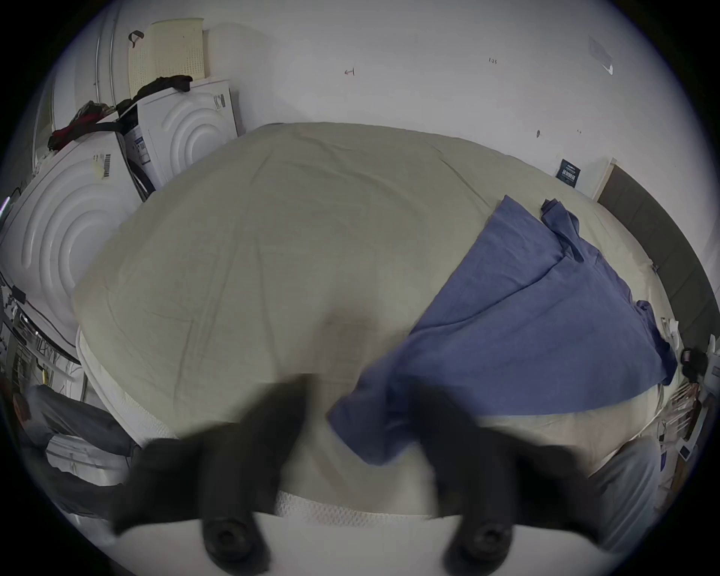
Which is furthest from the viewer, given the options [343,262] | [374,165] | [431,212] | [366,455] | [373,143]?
[373,143]

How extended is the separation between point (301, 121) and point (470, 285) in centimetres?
114.6

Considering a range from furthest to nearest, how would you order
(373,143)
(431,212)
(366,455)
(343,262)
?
(373,143)
(431,212)
(343,262)
(366,455)

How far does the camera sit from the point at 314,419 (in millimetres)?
134

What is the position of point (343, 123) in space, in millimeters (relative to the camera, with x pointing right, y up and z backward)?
(-76, 722, -745)

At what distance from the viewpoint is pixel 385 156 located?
430mm

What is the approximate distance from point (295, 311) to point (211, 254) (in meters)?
0.16

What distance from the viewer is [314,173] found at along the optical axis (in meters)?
0.36

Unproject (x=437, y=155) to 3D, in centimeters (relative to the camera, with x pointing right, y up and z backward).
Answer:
(20.9, 36.4, -48.3)

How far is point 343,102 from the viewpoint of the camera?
2.482 ft

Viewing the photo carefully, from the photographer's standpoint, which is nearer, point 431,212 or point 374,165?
point 431,212

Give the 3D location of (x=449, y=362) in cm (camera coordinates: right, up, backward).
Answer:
(7.1, -6.0, -15.6)

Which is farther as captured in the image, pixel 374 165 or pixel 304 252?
pixel 374 165

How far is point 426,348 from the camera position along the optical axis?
6.42 inches

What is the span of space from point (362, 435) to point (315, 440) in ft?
0.11

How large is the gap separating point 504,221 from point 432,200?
127 mm

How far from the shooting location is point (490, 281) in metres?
0.21

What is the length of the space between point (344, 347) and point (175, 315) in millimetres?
194

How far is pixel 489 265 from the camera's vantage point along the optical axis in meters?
0.23

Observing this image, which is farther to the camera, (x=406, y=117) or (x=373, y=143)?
(x=406, y=117)

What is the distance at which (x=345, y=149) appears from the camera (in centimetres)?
45.5

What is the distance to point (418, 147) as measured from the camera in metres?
0.52

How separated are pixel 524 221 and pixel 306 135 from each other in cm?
65.2
